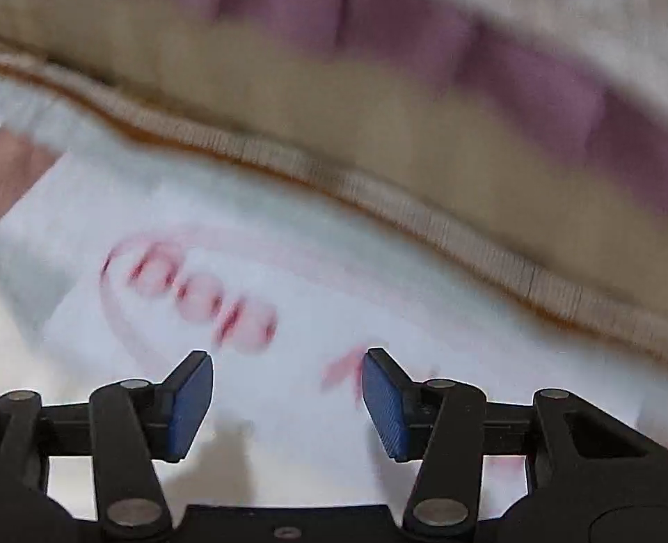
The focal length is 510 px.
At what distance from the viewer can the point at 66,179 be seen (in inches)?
10.43

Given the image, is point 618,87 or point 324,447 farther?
point 324,447

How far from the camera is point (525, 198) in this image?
0.227 metres

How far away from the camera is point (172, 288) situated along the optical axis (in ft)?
0.772

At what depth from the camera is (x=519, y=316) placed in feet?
0.811

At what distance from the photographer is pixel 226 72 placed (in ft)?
0.843

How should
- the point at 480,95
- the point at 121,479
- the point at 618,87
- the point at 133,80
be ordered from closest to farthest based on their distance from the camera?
the point at 121,479 < the point at 618,87 < the point at 480,95 < the point at 133,80

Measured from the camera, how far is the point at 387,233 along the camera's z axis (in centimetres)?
26.7

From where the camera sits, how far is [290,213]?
10.54 inches

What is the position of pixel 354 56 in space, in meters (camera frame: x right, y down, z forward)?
(0.010, -0.092, 0.211)

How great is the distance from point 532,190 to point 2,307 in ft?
0.824

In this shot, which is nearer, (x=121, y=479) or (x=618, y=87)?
(x=121, y=479)

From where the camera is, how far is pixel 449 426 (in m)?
0.083

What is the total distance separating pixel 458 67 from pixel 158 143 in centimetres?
18.3

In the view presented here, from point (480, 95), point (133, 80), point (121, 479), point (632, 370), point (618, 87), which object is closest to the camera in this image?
point (121, 479)

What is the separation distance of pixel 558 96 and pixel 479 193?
73 mm

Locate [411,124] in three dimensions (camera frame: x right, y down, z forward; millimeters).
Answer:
(36, -66, 229)

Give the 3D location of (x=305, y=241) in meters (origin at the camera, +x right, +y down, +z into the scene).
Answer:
(-0.014, -0.015, 0.260)

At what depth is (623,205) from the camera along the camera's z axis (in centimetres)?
19.6

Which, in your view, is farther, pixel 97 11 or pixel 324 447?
pixel 97 11

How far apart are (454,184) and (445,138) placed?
0.027 metres

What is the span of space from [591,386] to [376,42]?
18.7 centimetres

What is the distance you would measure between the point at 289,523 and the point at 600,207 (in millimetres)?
199
